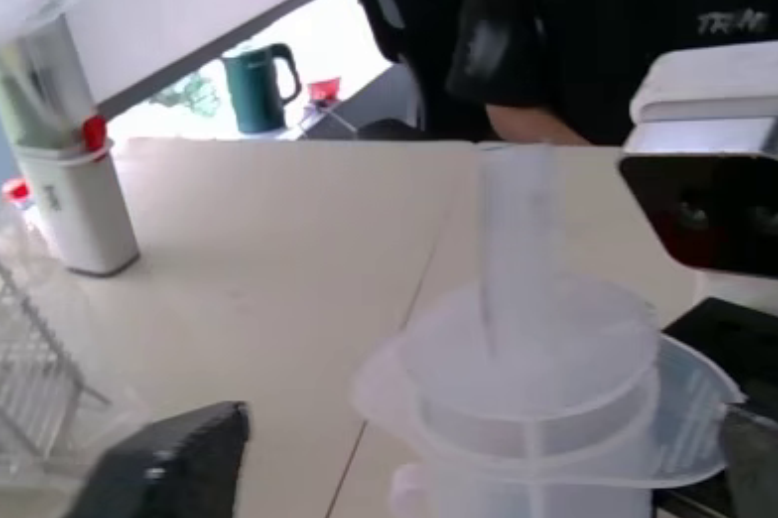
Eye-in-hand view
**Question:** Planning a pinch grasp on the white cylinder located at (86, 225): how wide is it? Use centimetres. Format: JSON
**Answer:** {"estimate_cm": 6.1}

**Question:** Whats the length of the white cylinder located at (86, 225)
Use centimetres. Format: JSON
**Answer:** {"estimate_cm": 9.2}

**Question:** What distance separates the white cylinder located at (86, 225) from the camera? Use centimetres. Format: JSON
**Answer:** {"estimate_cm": 57.7}

